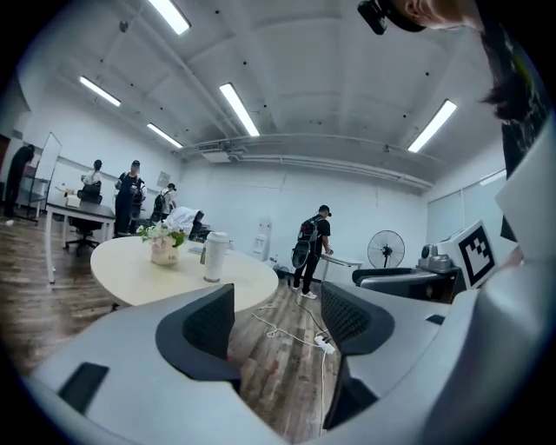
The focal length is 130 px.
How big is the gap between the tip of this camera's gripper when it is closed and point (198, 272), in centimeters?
58.9

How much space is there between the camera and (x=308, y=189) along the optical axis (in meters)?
3.418

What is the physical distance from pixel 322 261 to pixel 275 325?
2127 mm

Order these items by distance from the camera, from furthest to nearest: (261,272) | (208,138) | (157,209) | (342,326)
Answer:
1. (208,138)
2. (157,209)
3. (261,272)
4. (342,326)

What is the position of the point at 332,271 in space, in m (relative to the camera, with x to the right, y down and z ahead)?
(1.282, 1.195, 2.896)

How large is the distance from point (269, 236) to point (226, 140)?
2848mm

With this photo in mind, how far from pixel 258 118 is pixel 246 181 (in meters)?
1.816

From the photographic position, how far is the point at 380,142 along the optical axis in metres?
2.035

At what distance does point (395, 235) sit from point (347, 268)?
4.248ft

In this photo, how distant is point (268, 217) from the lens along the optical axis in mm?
3449

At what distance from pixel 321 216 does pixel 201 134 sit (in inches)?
175.09

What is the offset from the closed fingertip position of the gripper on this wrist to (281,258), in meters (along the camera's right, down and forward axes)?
(0.057, 0.886, 3.146)

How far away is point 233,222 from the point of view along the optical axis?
3734 millimetres

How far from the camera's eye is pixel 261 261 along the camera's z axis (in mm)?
3119

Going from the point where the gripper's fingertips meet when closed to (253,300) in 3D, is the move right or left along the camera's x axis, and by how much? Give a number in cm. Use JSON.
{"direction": "left", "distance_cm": 9.8}

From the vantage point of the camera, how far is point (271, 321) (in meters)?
1.313

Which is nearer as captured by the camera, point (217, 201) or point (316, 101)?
point (316, 101)

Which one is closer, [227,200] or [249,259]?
[249,259]

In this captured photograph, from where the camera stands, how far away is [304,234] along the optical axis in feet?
7.601

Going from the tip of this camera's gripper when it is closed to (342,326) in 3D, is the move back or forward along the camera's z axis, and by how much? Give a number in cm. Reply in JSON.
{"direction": "back", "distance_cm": 4.9}

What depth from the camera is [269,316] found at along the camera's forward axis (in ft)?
4.579

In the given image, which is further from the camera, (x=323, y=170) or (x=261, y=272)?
(x=323, y=170)

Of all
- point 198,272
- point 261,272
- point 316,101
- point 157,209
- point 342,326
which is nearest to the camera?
point 342,326

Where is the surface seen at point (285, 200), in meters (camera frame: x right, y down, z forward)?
(0.187, -0.573, 3.508)

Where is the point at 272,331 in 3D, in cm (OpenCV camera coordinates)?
(-6.3, 114.8, 113.6)

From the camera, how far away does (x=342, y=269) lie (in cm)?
283.3

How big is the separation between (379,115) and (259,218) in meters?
3.960
